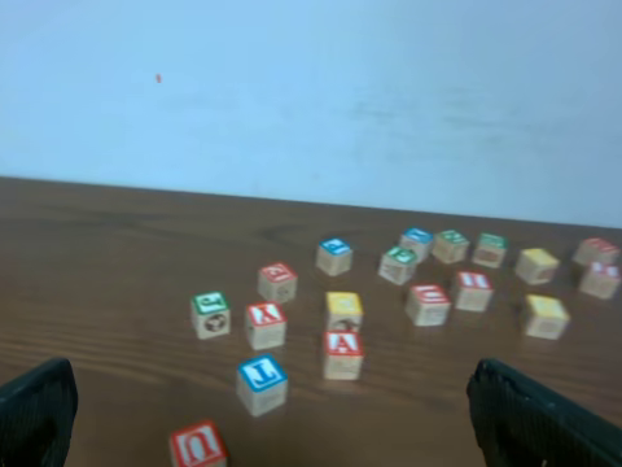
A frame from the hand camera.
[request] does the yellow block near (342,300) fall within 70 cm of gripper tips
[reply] yes
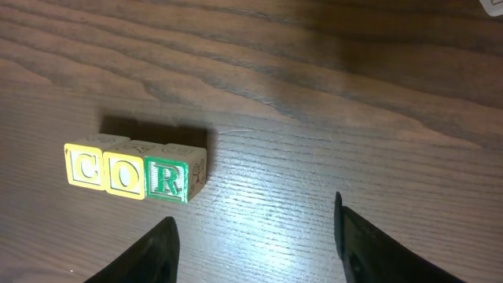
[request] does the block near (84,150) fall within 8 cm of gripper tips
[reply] no
